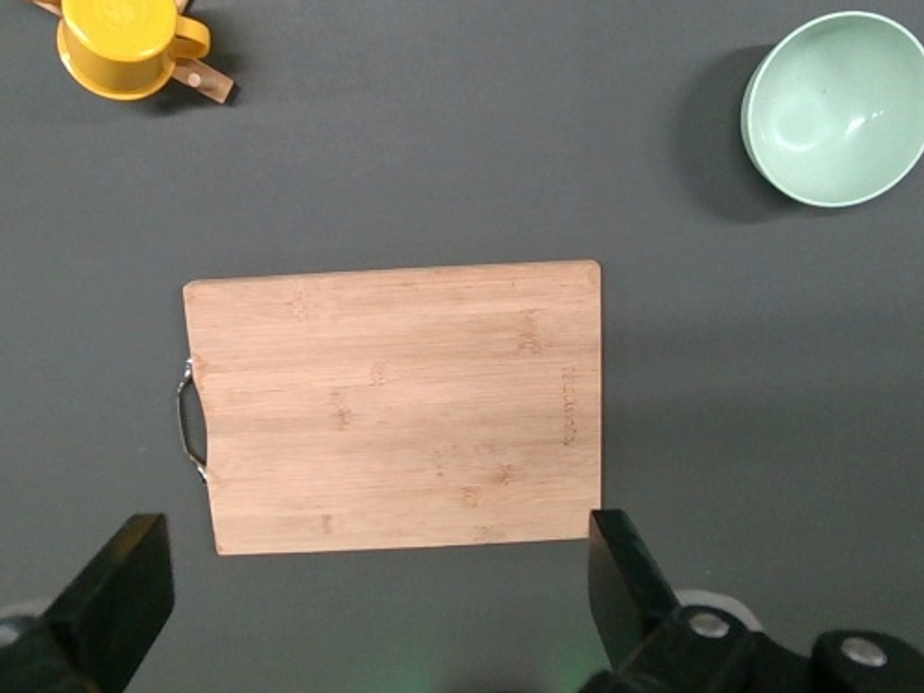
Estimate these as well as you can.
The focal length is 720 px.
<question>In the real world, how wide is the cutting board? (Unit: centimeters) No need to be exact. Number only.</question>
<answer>33</answer>
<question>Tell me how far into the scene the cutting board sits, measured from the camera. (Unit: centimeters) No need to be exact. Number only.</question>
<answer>59</answer>
